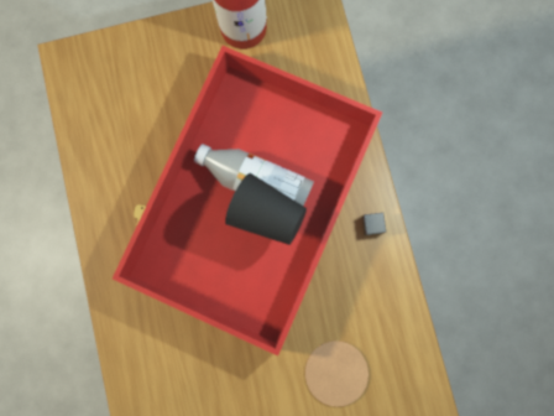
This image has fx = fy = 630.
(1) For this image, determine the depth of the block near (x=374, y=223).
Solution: Looks like 94.5 centimetres.
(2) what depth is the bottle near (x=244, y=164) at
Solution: It's roughly 92.3 centimetres from the lens.
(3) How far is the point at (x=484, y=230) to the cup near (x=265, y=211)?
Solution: About 93.9 centimetres, straight-line.
